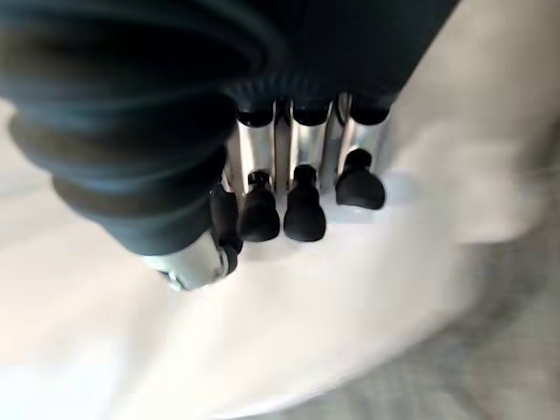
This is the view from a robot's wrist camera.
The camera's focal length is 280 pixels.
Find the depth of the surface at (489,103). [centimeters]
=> The surface at (489,103) sits about 17.5 cm away.
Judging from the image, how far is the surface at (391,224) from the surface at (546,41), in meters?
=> Approximately 0.136 m.
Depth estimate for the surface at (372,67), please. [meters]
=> Close to 0.067 m.
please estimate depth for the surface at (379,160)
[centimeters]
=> It's 17.2 cm away.
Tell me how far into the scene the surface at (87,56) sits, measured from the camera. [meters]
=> About 0.037 m.
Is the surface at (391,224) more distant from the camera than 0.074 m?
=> yep
